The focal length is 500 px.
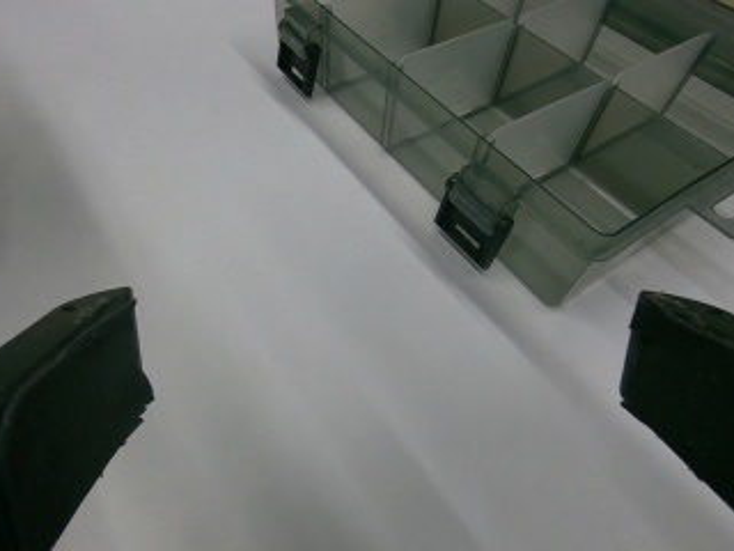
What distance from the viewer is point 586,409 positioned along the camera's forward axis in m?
0.157

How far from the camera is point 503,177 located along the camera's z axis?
159 mm

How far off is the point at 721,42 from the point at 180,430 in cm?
25.2

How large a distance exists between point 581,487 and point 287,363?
9.2 centimetres

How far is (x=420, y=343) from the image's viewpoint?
0.542ft

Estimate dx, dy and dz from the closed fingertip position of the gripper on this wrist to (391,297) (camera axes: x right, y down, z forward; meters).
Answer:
(0.006, 0.001, 0.062)

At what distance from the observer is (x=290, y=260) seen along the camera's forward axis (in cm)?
18.0

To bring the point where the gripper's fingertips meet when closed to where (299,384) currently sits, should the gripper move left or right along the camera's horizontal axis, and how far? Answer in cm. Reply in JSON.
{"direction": "left", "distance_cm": 2.3}

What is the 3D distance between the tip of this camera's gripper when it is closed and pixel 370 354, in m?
0.052

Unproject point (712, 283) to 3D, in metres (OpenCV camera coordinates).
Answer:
(0.127, 0.003, 0.190)

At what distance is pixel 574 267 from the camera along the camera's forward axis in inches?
6.15

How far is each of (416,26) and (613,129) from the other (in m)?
0.107

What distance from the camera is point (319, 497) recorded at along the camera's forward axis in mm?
135

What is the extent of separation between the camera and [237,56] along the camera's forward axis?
0.251 metres

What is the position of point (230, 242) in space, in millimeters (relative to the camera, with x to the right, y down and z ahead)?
(-51, -12, 182)

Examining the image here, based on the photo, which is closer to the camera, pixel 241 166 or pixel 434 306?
pixel 434 306

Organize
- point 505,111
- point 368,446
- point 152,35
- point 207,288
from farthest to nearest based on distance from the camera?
point 152,35 → point 505,111 → point 207,288 → point 368,446

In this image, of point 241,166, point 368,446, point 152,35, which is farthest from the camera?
point 152,35

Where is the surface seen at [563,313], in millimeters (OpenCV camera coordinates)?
(68, 13, 176)

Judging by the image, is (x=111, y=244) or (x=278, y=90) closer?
(x=111, y=244)

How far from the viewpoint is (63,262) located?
171mm

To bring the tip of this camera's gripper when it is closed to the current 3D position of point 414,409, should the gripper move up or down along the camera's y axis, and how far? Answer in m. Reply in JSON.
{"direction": "down", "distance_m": 0.034}

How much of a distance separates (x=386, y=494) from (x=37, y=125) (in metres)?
0.210

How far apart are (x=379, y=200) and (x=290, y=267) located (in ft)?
0.157

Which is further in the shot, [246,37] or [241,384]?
[246,37]

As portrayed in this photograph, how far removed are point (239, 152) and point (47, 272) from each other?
0.288 feet

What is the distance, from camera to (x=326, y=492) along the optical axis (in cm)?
13.6
